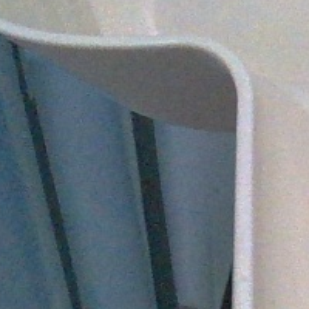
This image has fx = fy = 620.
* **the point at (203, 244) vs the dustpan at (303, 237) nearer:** dustpan at (303, 237)
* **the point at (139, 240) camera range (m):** 0.849
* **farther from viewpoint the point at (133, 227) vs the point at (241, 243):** point at (133, 227)
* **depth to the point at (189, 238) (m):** 0.793
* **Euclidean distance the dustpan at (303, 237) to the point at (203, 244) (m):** 0.716
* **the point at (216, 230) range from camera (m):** 0.805
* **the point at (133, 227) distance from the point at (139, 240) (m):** 0.022
